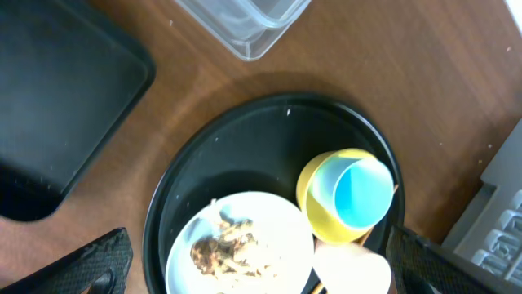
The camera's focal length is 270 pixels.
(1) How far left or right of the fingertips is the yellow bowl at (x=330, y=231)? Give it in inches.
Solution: Estimate: 3.3in right.
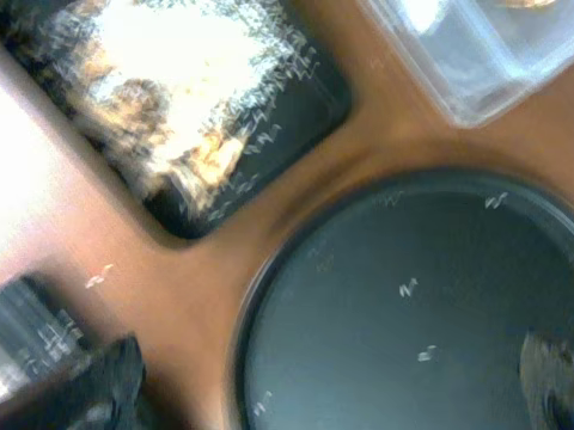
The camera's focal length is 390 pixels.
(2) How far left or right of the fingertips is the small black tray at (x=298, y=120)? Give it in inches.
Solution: Estimate: 1.3in left.
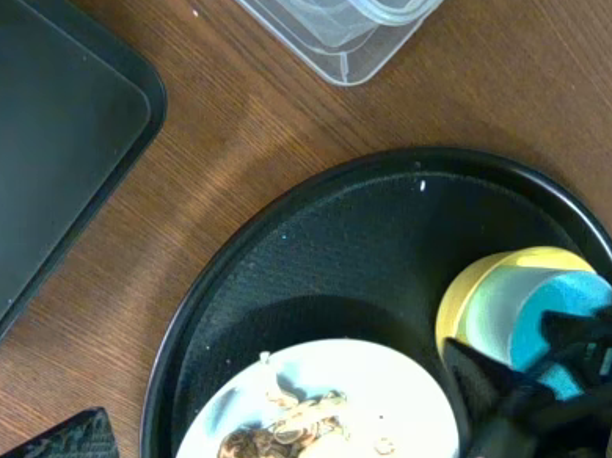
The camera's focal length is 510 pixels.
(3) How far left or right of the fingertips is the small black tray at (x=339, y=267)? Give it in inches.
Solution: Estimate: 0.7in left.
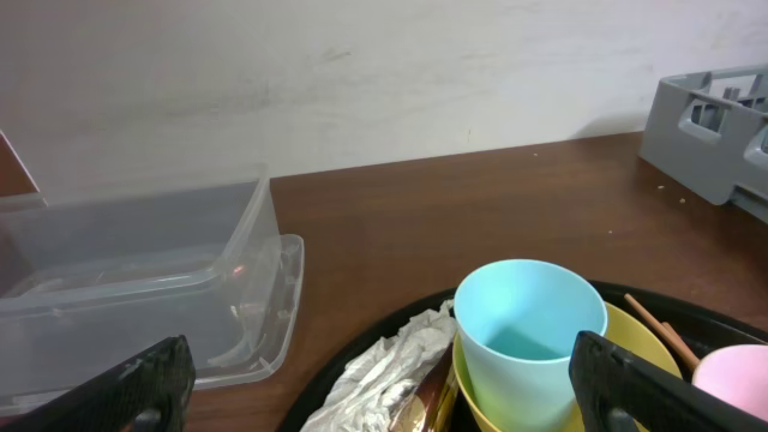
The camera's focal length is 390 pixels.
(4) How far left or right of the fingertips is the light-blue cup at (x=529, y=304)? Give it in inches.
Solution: Estimate: 3.6in right.
